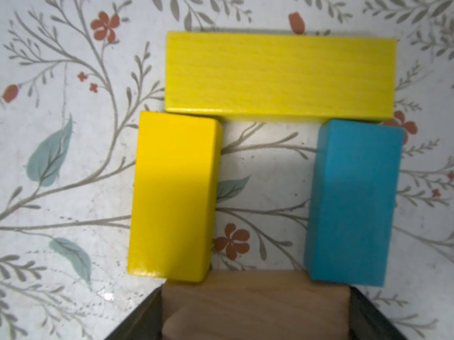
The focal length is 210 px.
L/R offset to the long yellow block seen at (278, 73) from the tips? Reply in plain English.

Looks like 7 millimeters right.

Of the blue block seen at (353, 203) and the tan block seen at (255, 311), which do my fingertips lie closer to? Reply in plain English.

closer: the tan block

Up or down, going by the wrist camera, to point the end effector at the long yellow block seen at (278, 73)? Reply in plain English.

Direction: up.

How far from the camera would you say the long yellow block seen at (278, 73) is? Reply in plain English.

Close to 81 millimeters.

